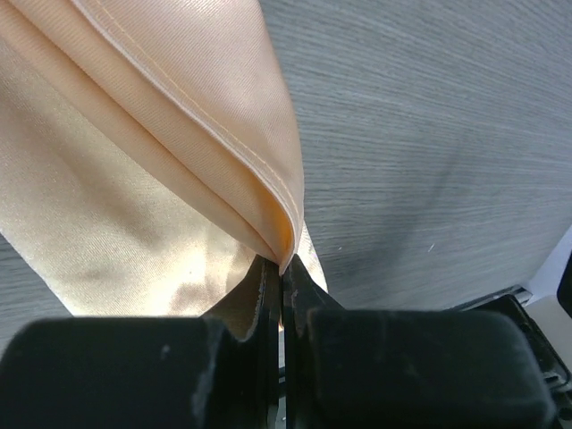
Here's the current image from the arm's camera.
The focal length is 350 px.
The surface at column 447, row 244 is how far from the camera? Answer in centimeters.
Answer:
The depth is 30.5 centimeters.
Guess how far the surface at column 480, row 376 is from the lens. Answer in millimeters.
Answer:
Approximately 30 millimeters.
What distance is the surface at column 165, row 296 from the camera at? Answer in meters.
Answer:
Looks like 0.159 meters.
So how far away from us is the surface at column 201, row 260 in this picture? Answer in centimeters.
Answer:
15.8 centimeters or so.
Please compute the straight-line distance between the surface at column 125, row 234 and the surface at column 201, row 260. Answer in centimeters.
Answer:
Best guess: 3.5 centimeters.
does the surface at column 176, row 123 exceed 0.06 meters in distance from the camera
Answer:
Yes
